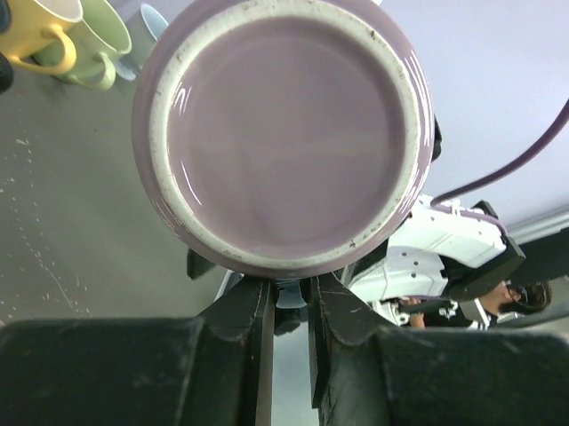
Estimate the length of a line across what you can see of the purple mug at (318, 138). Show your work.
Physical size ≈ 8.1 cm
Edges: (133, 138), (432, 138)
Size in the image = 432 − 133 = 299 px
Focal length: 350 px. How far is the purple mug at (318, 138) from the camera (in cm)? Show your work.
Depth = focal length × physical size ÷ size in the image = 350 × 8.1 ÷ 299 = 9.5 cm
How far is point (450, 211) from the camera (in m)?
0.40
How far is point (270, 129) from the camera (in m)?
0.09
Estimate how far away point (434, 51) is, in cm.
62.1
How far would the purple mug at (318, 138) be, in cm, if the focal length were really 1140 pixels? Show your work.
Depth = focal length × physical size ÷ size in the image = 1140 × 8.1 ÷ 299 = 30.9 cm
